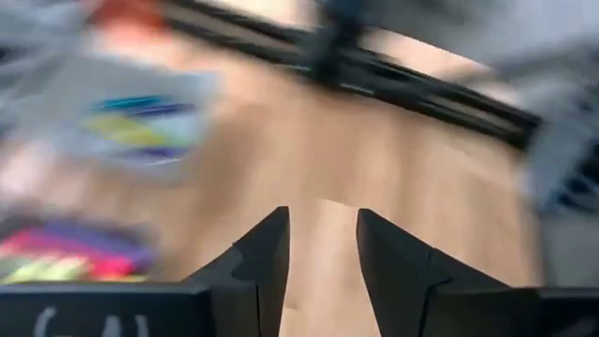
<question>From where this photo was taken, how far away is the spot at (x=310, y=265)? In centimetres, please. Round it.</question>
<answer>37 cm</answer>
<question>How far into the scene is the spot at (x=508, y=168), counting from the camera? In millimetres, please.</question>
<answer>492 mm</answer>
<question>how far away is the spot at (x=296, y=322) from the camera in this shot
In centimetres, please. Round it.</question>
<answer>34 cm</answer>
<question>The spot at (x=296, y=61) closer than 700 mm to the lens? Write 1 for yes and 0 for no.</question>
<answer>1</answer>
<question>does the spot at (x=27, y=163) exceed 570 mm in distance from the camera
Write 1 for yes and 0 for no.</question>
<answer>0</answer>
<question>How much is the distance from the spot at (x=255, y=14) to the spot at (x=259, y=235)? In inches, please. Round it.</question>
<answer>20 in</answer>
